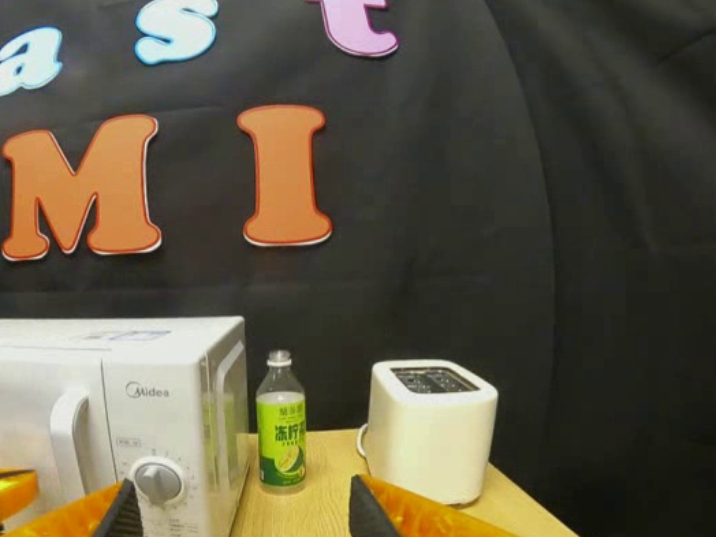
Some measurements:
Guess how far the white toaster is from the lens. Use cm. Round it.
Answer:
42
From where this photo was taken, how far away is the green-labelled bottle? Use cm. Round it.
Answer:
49
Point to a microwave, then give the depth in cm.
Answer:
(2, 405), 26 cm
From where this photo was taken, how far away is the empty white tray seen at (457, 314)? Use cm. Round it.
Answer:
not in frame
